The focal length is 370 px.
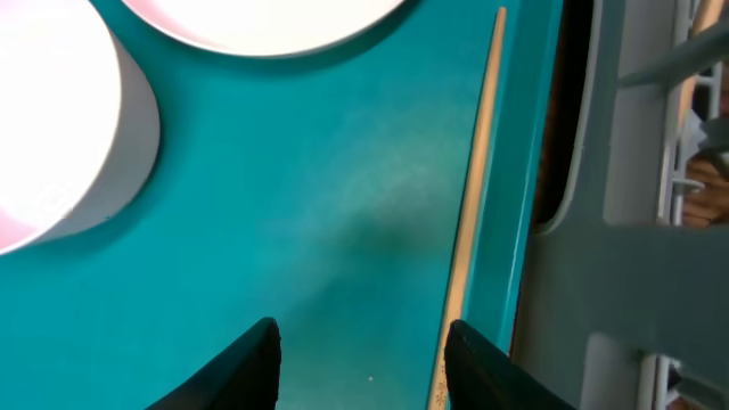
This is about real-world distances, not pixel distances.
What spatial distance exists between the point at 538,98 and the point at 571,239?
68 millimetres

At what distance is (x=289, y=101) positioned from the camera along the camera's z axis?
0.188 m

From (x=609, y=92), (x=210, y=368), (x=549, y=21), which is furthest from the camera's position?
(x=549, y=21)

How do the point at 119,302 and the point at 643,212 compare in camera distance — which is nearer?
the point at 643,212

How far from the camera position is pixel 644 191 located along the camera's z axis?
113mm

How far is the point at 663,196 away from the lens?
0.364ft

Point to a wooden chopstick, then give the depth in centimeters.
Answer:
(473, 194), 17.6 centimeters

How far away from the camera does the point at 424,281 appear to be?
17.6 cm

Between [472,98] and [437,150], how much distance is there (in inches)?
1.25

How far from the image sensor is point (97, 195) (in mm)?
142

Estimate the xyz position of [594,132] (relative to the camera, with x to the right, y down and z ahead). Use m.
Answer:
(0.088, -0.027, 0.138)

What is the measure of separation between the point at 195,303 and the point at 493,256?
14.4 centimetres

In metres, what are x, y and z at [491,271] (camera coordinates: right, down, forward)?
(0.059, 0.031, 0.168)

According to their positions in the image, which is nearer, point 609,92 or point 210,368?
point 210,368

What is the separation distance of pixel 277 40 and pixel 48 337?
185mm

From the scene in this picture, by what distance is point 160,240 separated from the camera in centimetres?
18.3

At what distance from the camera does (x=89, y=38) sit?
15.8 cm

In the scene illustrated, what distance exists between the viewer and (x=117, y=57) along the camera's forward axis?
5.61 inches
